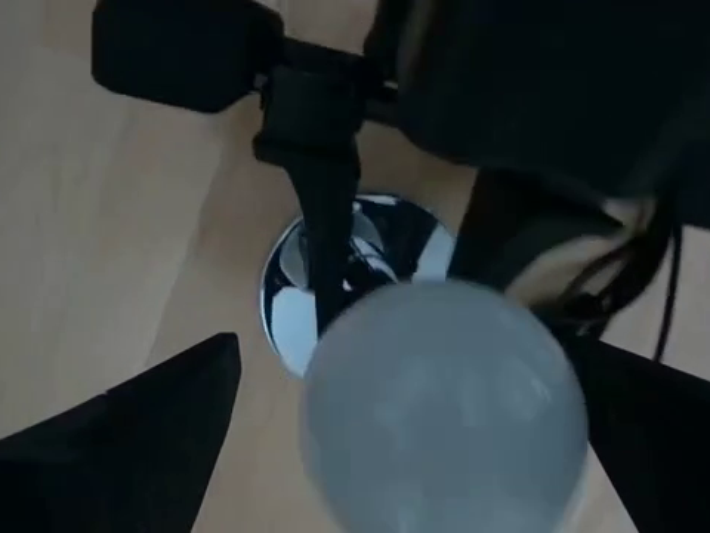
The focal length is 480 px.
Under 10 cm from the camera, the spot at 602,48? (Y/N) Y
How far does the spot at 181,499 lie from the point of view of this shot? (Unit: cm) Approximately 8.2 cm.
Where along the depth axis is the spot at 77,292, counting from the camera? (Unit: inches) Close to 8.7 in.
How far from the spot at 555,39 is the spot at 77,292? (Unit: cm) Just about 22.5 cm.
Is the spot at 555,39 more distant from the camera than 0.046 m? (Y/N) Y
